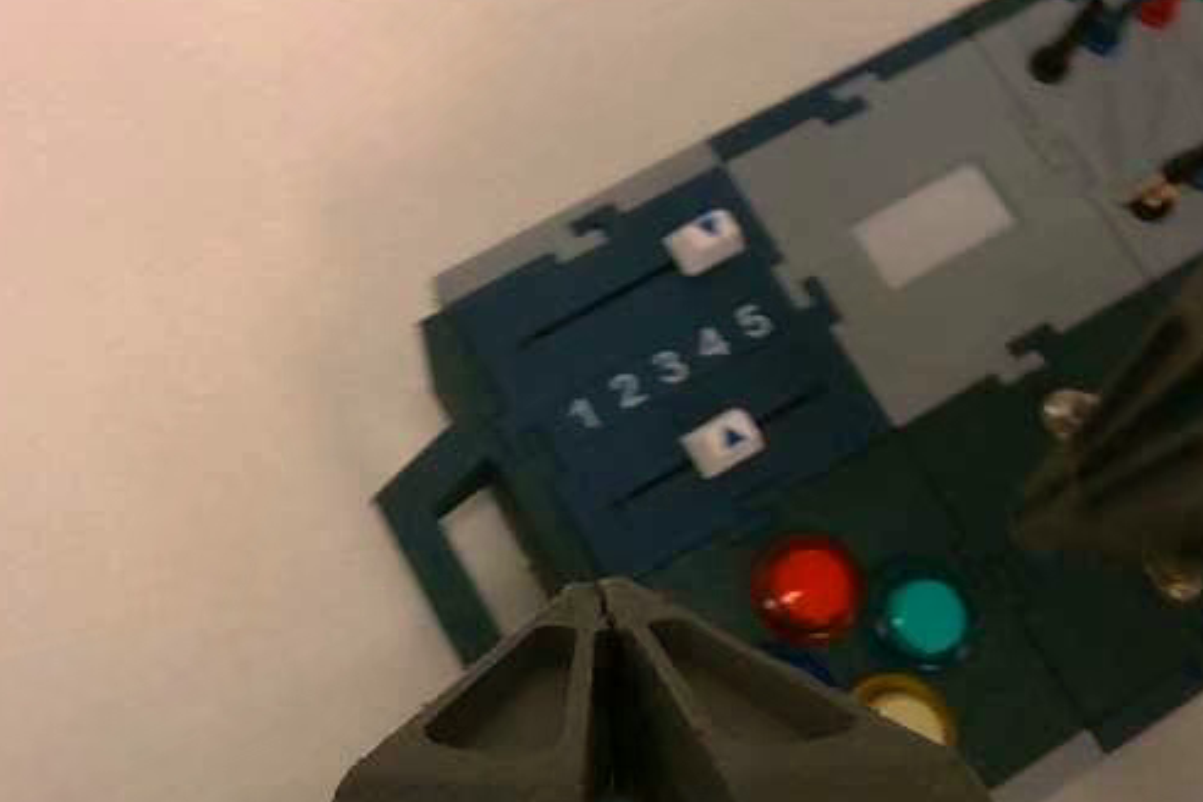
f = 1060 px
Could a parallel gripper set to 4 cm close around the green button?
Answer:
Yep
